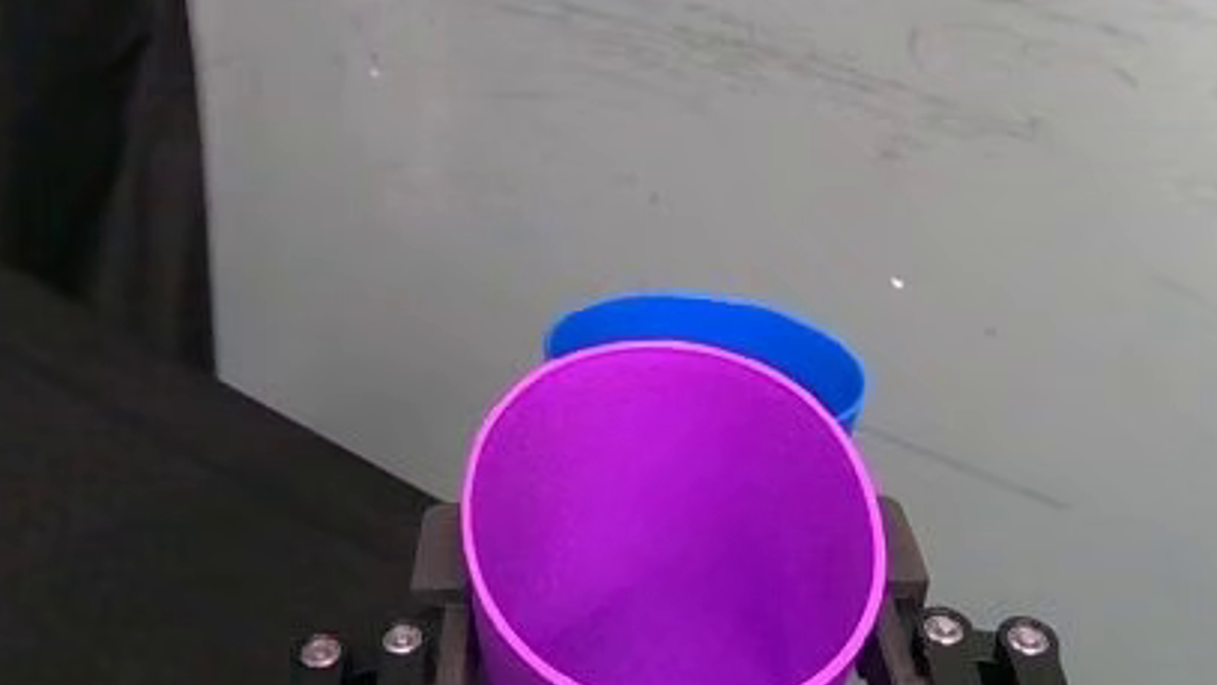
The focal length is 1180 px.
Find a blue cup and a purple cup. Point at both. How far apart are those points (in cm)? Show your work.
Blue cup: pixel (808, 342), depth ≈ 25.0 cm
Purple cup: pixel (668, 566), depth ≈ 17.6 cm
Gap across the image ≈ 4.2 cm
Depth gap = 25.0 - 17.6 = 7.4 cm
Distance = √(gap across the image² + depth gap²) = √(4.2² + 7.4²) = 8.5 cm
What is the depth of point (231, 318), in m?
1.033
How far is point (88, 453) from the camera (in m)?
0.488
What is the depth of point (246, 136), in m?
0.962
